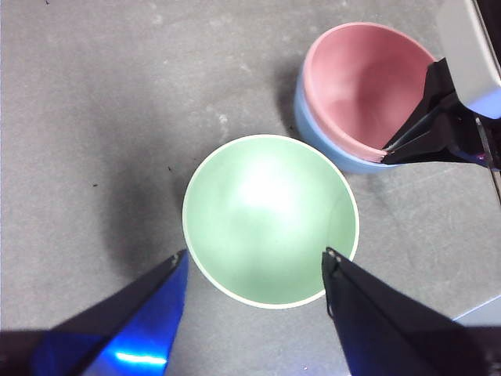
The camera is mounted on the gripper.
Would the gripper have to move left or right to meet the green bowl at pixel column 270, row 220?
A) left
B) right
B
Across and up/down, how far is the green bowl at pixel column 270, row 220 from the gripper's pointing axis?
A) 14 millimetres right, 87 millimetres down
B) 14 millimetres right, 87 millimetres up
A
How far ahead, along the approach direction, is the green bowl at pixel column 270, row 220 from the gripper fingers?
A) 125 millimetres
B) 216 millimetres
B
